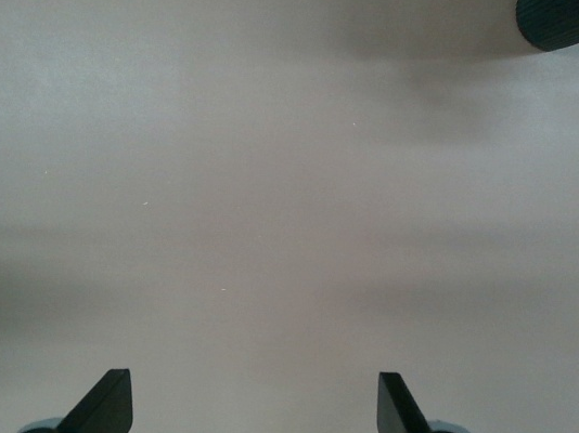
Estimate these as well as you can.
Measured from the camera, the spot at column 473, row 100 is 52 cm away.
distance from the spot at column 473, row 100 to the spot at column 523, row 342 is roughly 34 cm
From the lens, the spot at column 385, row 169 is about 54 cm away.
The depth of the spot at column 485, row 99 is 52 cm.
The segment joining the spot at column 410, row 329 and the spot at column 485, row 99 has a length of 32 cm.
